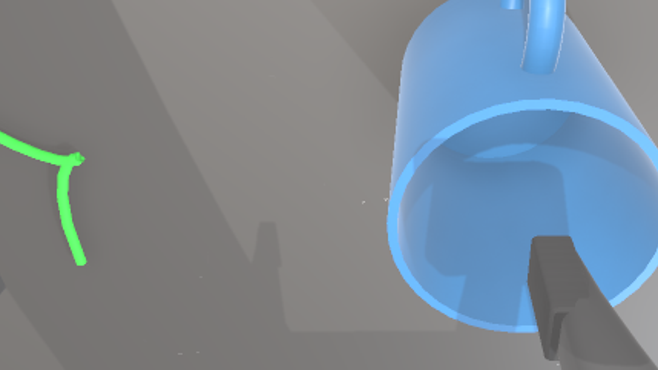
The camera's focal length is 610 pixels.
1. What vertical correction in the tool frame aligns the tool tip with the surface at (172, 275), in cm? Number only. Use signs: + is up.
-16.4
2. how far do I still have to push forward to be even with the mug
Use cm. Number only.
17.0
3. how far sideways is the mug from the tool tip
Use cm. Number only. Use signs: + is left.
-7.9
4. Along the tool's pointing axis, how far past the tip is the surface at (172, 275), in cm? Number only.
17.8
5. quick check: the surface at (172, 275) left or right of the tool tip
left
